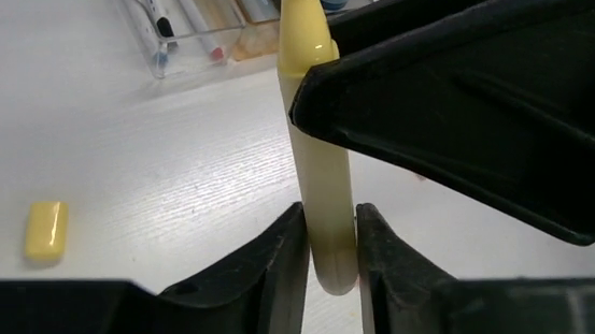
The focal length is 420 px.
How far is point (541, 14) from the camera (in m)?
0.08
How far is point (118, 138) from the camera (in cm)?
35.4
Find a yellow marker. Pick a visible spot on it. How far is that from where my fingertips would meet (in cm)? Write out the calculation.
Where the fingertips would meet: at (330, 209), depth ~ 14.9 cm
Yellow marker: at (46, 228), depth ~ 29.4 cm
Ahead = object depth - fingertip depth = 29.4 - 14.9 = 14.5 cm
Right of the fingertips ~ -20.6 cm
Down from the fingertips ~ 2.9 cm
Straight-line distance = sqrt(ahead**2 + right**2 + down**2) = sqrt(14.5**2 + (-20.6)**2 + 2.9**2) = 25.4 cm
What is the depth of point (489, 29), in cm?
8.1
